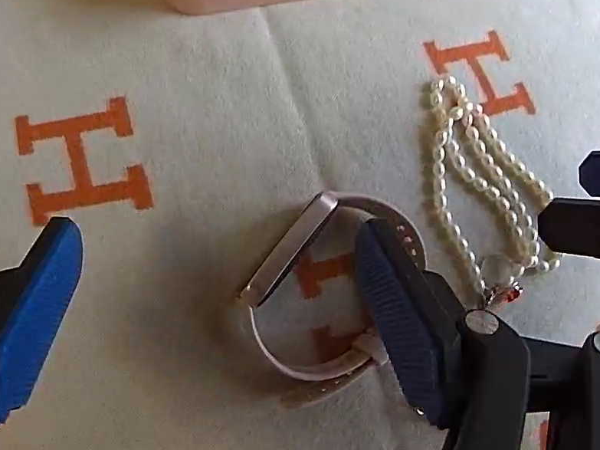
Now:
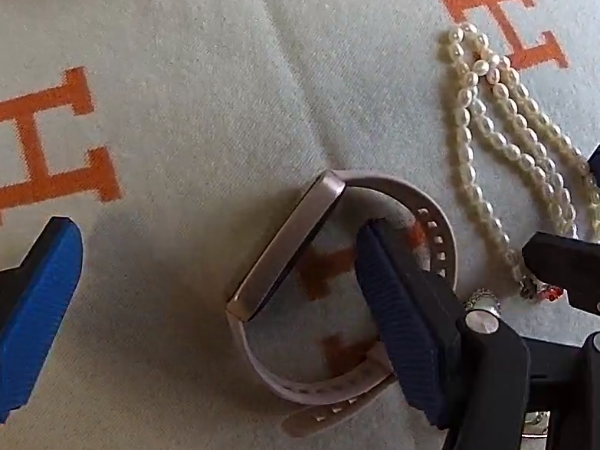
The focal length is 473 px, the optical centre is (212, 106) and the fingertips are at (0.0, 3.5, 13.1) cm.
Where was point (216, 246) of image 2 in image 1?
[230, 249]
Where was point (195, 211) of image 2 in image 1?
[214, 220]
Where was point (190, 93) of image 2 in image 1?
[214, 123]
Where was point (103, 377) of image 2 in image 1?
[126, 357]
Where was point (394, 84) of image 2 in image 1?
[381, 124]
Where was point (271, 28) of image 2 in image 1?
[283, 73]
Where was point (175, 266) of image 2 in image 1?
[194, 264]
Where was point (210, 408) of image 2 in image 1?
[218, 385]
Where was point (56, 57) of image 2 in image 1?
[101, 87]
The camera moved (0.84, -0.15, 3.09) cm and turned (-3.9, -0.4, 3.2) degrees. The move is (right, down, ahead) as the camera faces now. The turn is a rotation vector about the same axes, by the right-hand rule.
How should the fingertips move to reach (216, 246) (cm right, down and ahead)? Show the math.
Same point in image 1: (230, 249)
Lens distortion: small
With the camera's turn undone = (230, 249) rotated by (3.9, 0.4, -3.2) degrees = (240, 213)
Disparity in y = 213 − 246 = -33 px
Pixels from centre = 213 − 106 = 107 px
Depth = (focal length × move down − pixels from centre × move ahead) ÷ disparity = (473 × (-0.15) − 107 × 3.09) ÷ (-33) = (-70.95 − 330.63) ÷ (-33) = -401.58 ÷ (-33) = 12.2 cm
Right of the camera = (x − centre x) × depth ÷ focal length = (216 − 212) × 12.2 ÷ 473 = 0.1 cm
Down from the camera = (y − centre y) × depth ÷ focal length = (246 − 106) × 12.2 ÷ 473 = 3.6 cm
From the fingertips = (right, down, depth) − fingertips = (0.1, 3.6, 12.2) − (0.0, 3.5, 13.1) = (0.1, 0.1, -0.9) cm
Is that point where the fingertips would close? yes
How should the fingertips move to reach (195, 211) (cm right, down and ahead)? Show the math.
Same point in image 1: (214, 220)
Lens distortion: small
With the camera's turn undone = (214, 220) rotated by (3.9, 0.4, -3.2) degrees = (223, 186)
Disparity in x = 223 − 195 = 28 px
Pixels from centre = 223 − 212 = 11 px
Depth = (focal length × move right − pixels from centre × move ahead) ÷ disparity = (473 × 0.84 − 11 × 3.09) ÷ 28 = (397.32 − 33.99) ÷ 28 = 363.33 ÷ 28 = 13.0 cm
Right of the camera = (x − centre x) × depth ÷ focal length = (195 − 212) × 13.0 ÷ 473 = -0.5 cm
Down from the camera = (y − centre y) × depth ÷ focal length = (211 − 106) × 13.0 ÷ 473 = 2.9 cm
From the fingertips = (right, down, depth) − fingertips = (-0.5, 2.9, 13.0) − (0.0, 3.5, 13.1) = (-0.5, -0.6, -0.1) cm
Is that point where the fingertips would close? yes
